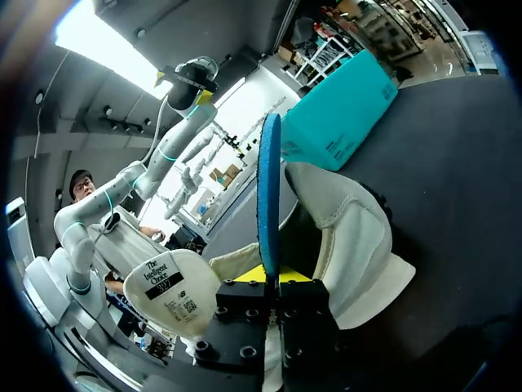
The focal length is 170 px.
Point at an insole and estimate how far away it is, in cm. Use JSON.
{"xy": [269, 187], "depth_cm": 7.7}
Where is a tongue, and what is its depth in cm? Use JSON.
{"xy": [168, 293], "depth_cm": 10.4}
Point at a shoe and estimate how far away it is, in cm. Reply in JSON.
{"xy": [355, 237], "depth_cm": 10.0}
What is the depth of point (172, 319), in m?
0.10
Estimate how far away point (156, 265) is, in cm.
10.6
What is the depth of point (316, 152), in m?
0.30
